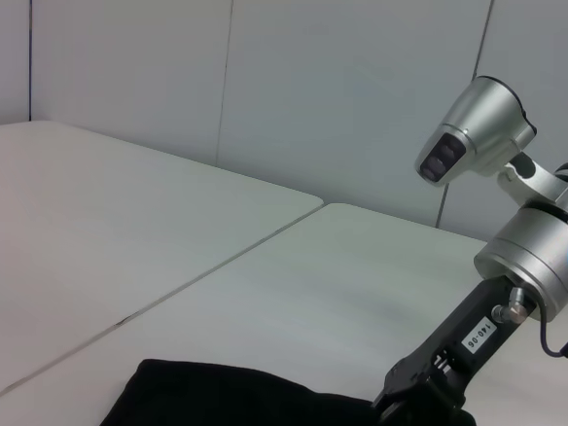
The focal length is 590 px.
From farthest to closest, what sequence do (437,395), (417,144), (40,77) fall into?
(40,77)
(417,144)
(437,395)

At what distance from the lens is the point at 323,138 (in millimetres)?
910

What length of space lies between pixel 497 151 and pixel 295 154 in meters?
0.543

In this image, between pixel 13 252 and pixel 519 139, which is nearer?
pixel 519 139

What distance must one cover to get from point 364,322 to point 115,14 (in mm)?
708

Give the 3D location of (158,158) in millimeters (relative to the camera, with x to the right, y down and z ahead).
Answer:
(-206, -90, 970)

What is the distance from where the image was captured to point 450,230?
0.869 meters

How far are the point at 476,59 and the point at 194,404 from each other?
60.6 centimetres

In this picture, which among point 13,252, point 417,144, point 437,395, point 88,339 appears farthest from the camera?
point 417,144

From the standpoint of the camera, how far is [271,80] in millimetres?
918

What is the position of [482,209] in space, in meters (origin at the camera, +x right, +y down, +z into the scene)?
(0.282, -0.005, 0.845)

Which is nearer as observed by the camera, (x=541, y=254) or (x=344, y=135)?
(x=541, y=254)

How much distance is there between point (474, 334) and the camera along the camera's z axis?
37.4 centimetres

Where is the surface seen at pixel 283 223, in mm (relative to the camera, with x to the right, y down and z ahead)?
(-1, 13, 776)

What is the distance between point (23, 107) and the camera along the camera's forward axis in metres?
1.078

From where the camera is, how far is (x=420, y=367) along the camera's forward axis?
37.2 centimetres

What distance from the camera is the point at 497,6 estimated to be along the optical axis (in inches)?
30.24

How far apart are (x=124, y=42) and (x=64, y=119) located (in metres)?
0.194

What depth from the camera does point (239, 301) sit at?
0.563m

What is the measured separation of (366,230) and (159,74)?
450 millimetres

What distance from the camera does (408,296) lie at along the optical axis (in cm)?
62.8

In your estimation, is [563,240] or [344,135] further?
[344,135]

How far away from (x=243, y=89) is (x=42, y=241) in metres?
0.435
